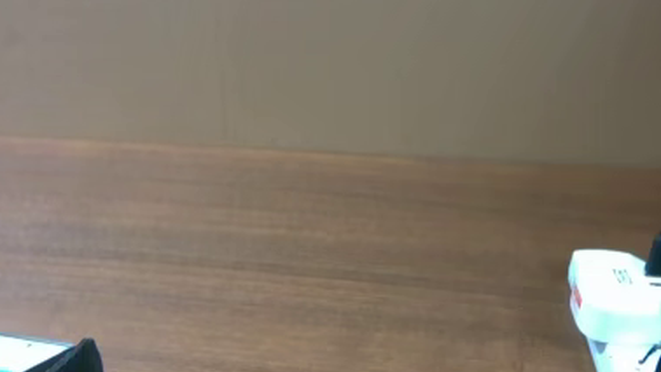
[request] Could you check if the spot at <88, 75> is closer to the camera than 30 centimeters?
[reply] no
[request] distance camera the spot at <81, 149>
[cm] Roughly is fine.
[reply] 67
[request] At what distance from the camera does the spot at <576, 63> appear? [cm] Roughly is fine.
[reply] 56
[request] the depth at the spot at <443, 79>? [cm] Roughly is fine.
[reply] 59
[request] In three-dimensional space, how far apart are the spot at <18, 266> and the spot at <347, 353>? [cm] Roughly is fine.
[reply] 28
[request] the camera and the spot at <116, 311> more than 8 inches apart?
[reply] yes
